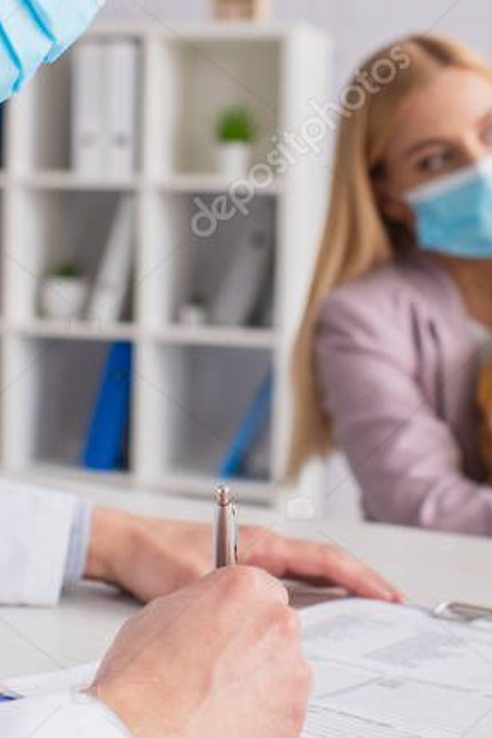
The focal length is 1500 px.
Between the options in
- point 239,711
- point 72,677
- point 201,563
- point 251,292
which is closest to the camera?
point 239,711

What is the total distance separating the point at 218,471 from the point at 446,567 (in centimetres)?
225

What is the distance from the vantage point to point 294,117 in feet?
11.0

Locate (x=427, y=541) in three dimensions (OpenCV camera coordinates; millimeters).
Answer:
(168, 158, 1413)

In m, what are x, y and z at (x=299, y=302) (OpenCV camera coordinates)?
(0.12, -0.15, 3.36)

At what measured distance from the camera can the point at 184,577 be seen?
115cm

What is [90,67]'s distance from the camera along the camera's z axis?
339cm

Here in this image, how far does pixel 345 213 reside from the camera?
2.23 m

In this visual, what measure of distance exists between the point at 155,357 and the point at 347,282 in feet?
4.33

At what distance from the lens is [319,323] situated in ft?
7.18

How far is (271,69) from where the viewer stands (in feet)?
11.2

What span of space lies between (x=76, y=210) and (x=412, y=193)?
1.67 metres

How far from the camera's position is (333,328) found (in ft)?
7.05

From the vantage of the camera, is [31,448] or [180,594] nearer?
[180,594]

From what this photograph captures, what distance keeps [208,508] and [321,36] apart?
2188 millimetres

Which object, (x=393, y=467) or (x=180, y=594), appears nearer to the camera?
(x=180, y=594)

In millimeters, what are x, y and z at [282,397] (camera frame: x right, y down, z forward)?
(79, 61, 3333)

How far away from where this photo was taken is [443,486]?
200cm

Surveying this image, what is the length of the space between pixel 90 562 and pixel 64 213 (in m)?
2.58

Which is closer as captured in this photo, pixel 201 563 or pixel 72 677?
pixel 72 677

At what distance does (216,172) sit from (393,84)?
1.32 meters

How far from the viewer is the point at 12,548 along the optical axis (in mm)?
1164

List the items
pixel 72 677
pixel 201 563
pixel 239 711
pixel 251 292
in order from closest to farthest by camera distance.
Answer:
pixel 239 711 → pixel 72 677 → pixel 201 563 → pixel 251 292
